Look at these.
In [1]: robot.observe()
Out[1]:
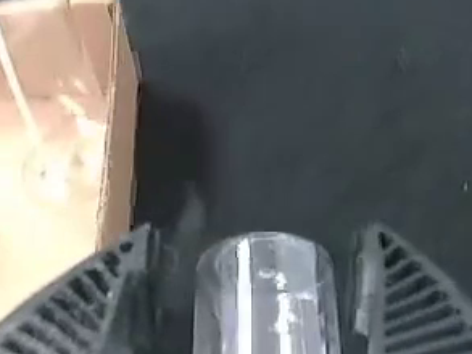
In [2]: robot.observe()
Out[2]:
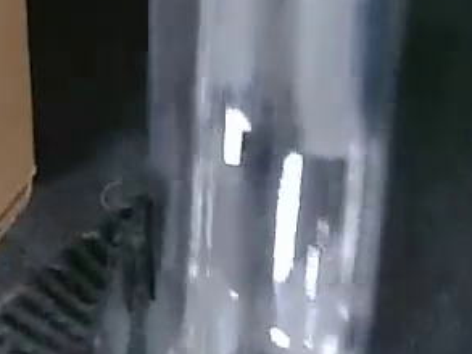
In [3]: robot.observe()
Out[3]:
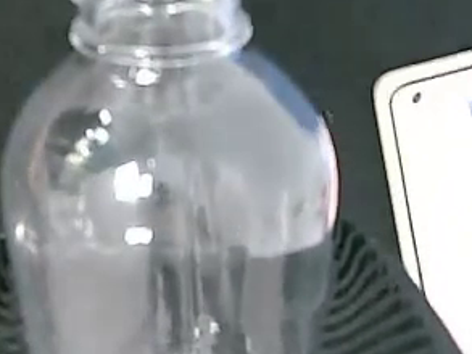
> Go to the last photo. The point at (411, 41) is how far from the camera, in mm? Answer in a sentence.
From the look of it, the point at (411, 41) is 259 mm from the camera.
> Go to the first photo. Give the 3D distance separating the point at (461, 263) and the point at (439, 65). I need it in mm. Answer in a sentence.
Taking depth into account, the point at (461, 263) and the point at (439, 65) are 83 mm apart.
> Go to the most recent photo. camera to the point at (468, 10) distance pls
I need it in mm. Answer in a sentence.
The range from the camera to the point at (468, 10) is 265 mm.
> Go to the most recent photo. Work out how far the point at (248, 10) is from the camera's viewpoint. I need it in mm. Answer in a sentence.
From the look of it, the point at (248, 10) is 238 mm from the camera.
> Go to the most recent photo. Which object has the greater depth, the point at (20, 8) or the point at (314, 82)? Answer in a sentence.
Checking the point at (20, 8) against the point at (314, 82), the farther from the camera turns out to be the point at (314, 82).
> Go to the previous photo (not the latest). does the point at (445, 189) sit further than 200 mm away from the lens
No
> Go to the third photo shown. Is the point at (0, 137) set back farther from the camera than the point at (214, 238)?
Yes
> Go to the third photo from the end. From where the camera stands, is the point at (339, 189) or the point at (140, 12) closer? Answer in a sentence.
Of the point at (339, 189) and the point at (140, 12), nearest the camera position is the point at (339, 189).
